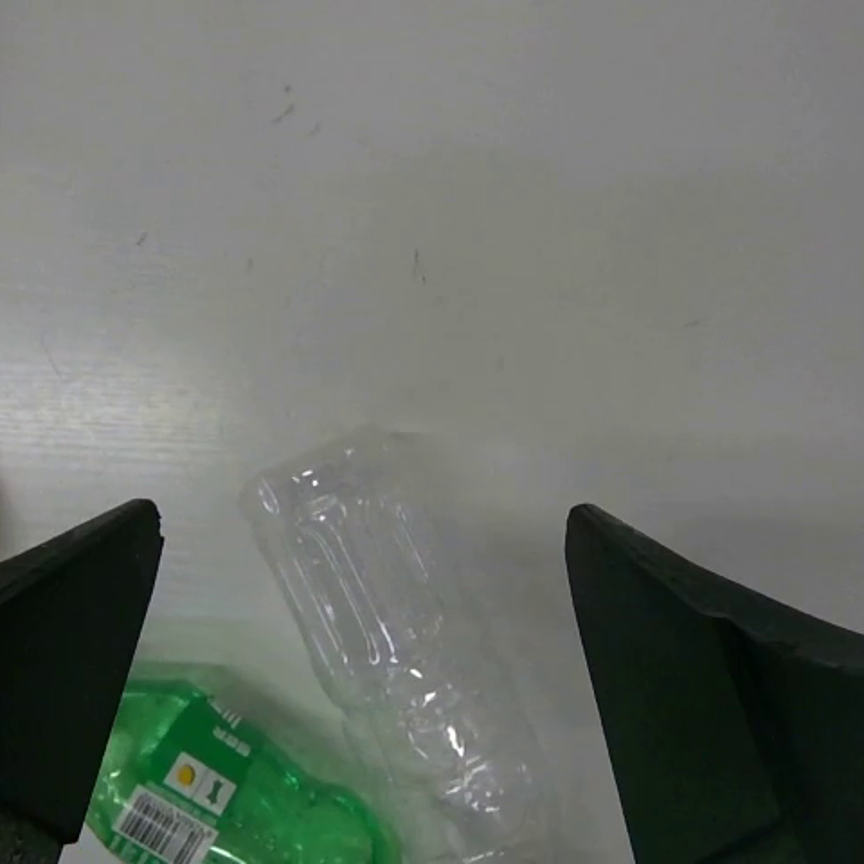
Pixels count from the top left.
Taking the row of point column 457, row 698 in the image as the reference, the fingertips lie above it.
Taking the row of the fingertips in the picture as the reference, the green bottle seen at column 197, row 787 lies below it.
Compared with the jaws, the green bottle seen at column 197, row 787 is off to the left.
